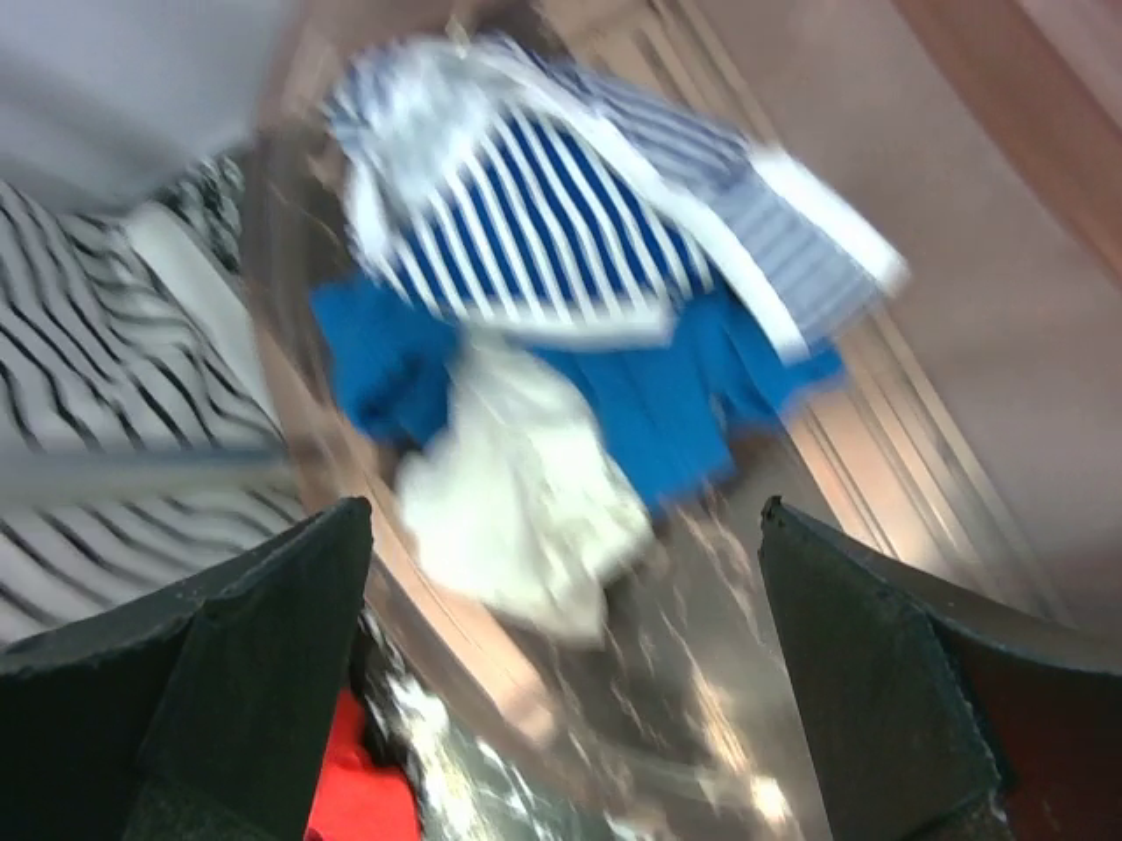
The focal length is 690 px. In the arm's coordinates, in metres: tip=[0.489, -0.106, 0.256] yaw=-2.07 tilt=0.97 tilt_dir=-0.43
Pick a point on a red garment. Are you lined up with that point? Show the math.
Red garment: pixel (363, 801)
Where the gripper would land if lowered straight down: (599, 507)
Offset right in the picture ≈ -0.133 m
Offset up in the picture ≈ -0.160 m
Picture right, in the arm's axes = (cos(yaw), sin(yaw)) = (cos(-2.07), sin(-2.07)) = (-0.479, -0.878)
Picture up, in the arm's axes = (-sin(yaw), cos(yaw)) = (0.878, -0.479)
Move = offset right × picture right + offset up × picture up = -0.133 × (-0.479, -0.878) + (-0.160) × (0.878, -0.479) = (-0.077, 0.193) m
Target = tip + move = (0.489, -0.106) + (-0.077, 0.193) = (0.412, 0.087) m
Distance to move = √((-0.077)² + 0.193²) = 0.208 m
Lined up (within 0.02 m)? 0.208 ≥ 0.02, so no
